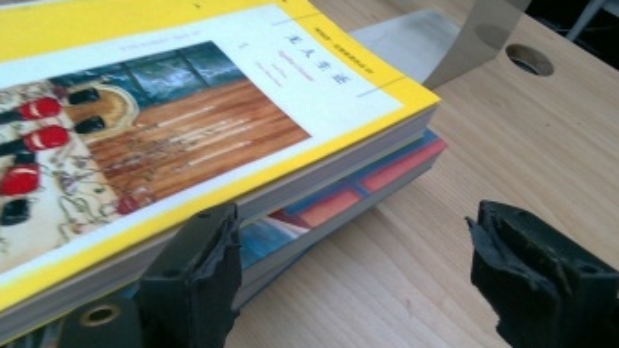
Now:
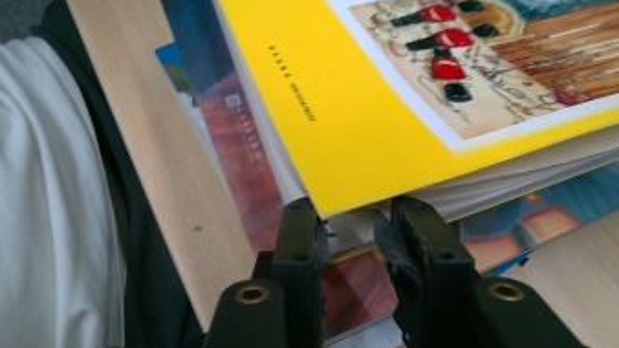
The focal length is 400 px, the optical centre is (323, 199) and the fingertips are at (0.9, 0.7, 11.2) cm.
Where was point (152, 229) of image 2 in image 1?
out of view
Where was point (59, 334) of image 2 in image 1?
out of view
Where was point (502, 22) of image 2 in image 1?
[114, 113]
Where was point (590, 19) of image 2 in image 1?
[208, 101]
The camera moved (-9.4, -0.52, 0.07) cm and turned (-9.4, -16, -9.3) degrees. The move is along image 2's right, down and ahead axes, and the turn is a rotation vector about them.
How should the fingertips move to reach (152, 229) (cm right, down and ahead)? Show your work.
Same point in image 1: out of view, so can't triangulate
Estimated depth ~ 24.5 cm
Right of the camera = (x - centre x) * depth / focal length = (152 - 323) * 24.5 / 400 = -10.5 cm
Down from the camera = (y - centre y) * depth / focal length = (229 - 199) * 24.5 / 400 = 1.8 cm
Offset = (right, down, depth) - fingertips = (-10.5, 1.8, 24.5) - (0.9, 0.7, 11.2) = (-11.4, 1.1, 13.3) cm
Between the fingers? no
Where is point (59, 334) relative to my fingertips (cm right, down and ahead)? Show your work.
Same point in image 1: out of view, so can't triangulate
Estimated depth ~ 18.2 cm
Right of the camera ~ -12.2 cm
Down from the camera ~ 6.2 cm
Offset = (right, down, depth) - fingertips = (-12.2, 6.2, 18.2) - (0.9, 0.7, 11.2) = (-13.1, 5.5, 7.0) cm
Between the fingers? no
